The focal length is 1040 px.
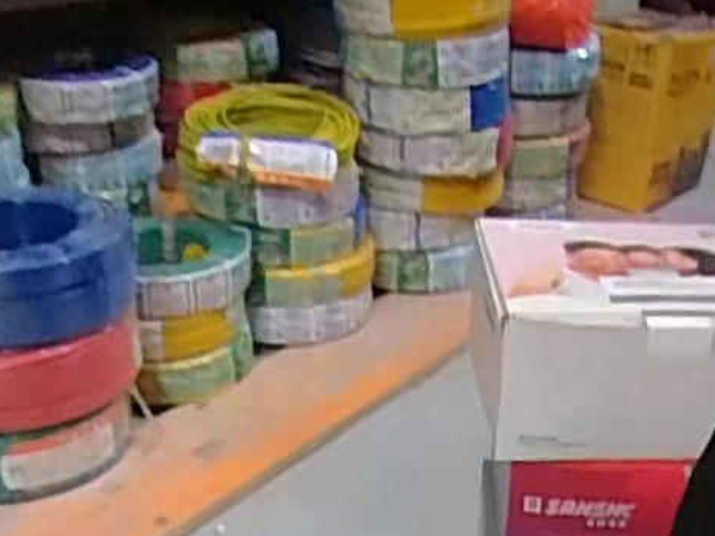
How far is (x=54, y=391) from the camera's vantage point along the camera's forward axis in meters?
1.022

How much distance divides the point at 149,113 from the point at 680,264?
88.6 centimetres

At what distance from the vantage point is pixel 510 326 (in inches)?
23.09

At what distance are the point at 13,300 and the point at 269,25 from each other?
2.176ft

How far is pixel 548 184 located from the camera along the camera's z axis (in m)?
1.657

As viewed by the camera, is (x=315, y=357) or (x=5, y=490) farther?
(x=315, y=357)

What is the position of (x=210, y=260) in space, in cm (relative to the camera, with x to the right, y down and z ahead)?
(-16.3, -0.6, 121.9)

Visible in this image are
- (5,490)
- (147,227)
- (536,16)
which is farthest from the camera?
(536,16)

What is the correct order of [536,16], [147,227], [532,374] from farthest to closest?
[536,16], [147,227], [532,374]

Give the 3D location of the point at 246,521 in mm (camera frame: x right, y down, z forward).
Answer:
(-107, 248, 1013)

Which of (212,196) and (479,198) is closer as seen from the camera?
(212,196)

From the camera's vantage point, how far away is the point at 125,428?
43.79 inches

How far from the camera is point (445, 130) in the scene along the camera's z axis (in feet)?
4.558

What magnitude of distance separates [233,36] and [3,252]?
0.605 meters

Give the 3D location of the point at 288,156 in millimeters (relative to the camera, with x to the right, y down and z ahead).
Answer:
(-77, -126, 1244)

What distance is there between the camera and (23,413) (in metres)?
1.012

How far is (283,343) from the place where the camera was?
135.2 centimetres

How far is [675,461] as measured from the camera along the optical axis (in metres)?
0.620

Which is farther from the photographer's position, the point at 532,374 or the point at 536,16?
the point at 536,16

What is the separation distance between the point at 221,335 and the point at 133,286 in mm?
149

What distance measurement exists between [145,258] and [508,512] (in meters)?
0.749

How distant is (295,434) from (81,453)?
0.823ft

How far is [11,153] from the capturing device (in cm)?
124.7
